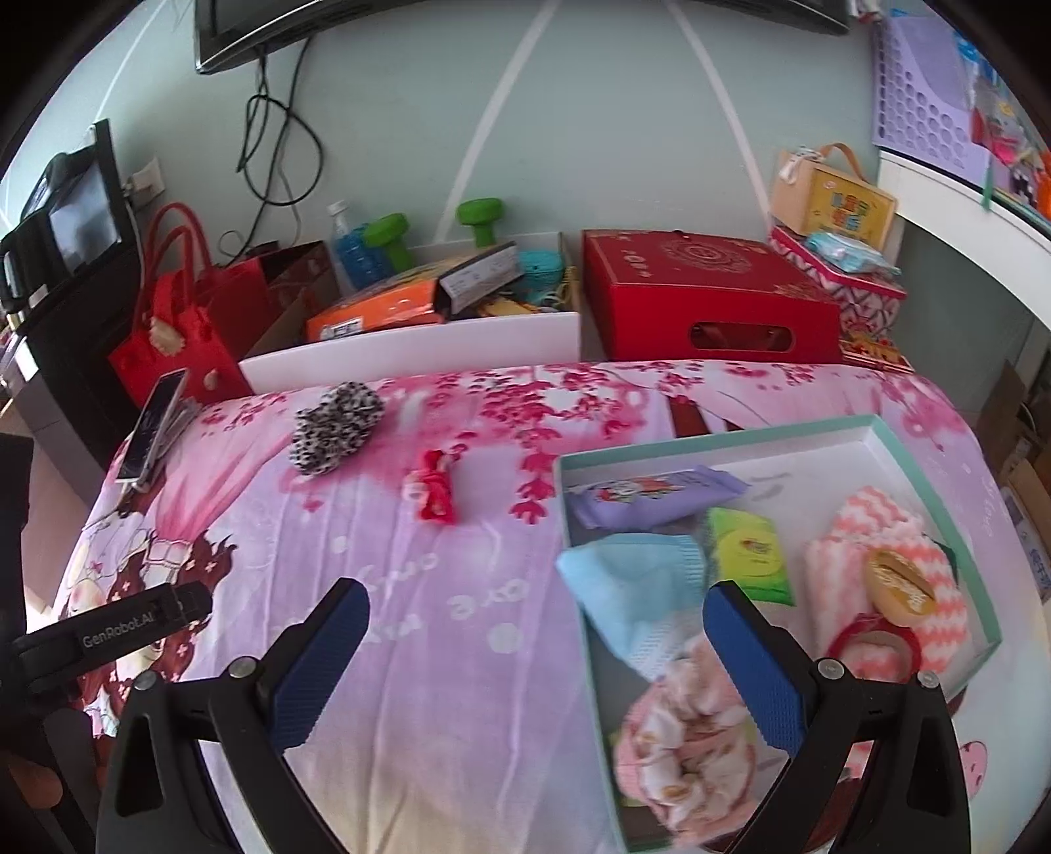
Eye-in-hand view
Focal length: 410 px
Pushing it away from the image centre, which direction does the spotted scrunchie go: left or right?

left

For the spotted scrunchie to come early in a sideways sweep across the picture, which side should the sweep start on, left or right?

left

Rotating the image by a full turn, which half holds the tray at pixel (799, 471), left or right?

right

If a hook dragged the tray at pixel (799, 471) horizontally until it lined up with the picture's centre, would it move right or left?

left

